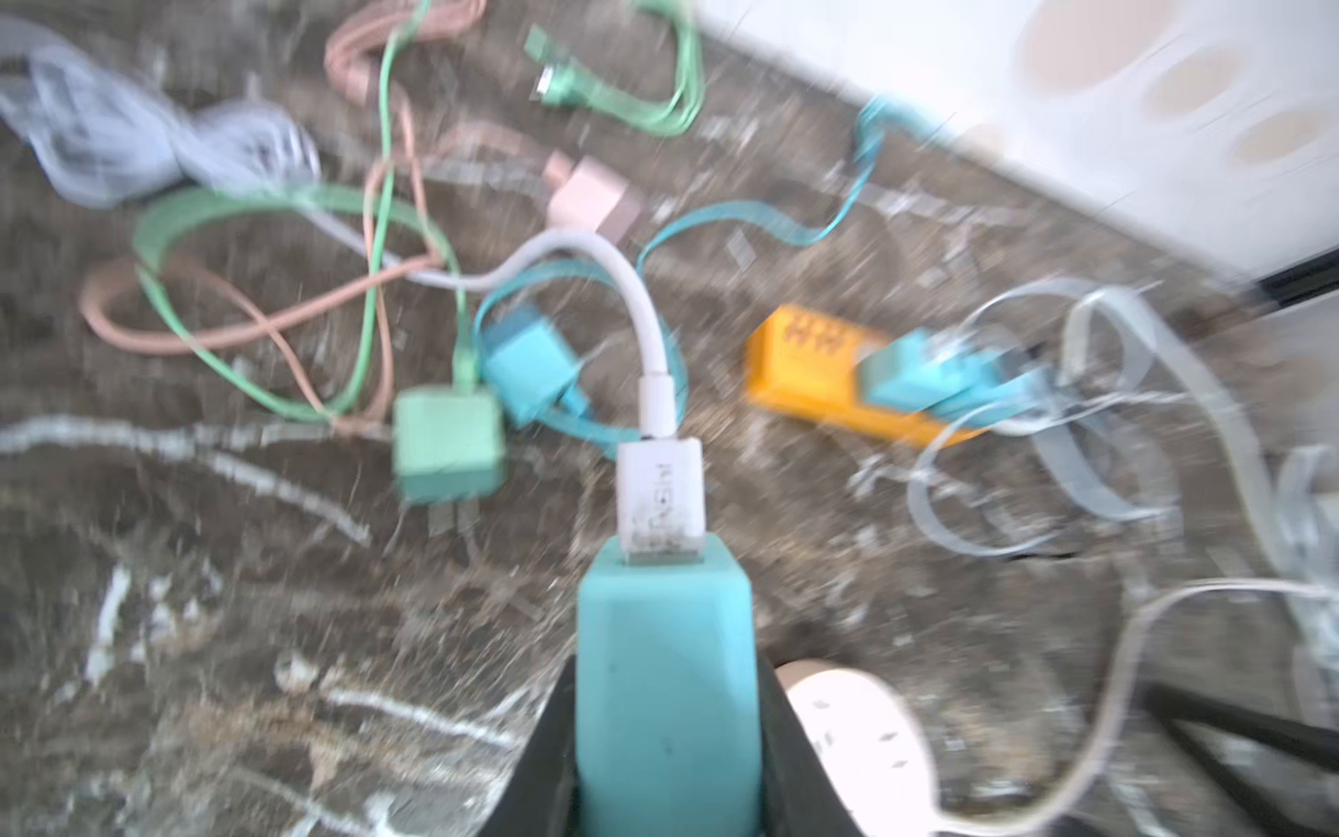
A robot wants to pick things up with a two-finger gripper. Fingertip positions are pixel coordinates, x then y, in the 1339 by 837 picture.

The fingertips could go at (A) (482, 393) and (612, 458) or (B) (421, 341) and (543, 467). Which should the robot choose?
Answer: B

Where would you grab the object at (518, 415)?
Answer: [[447, 347], [529, 473]]

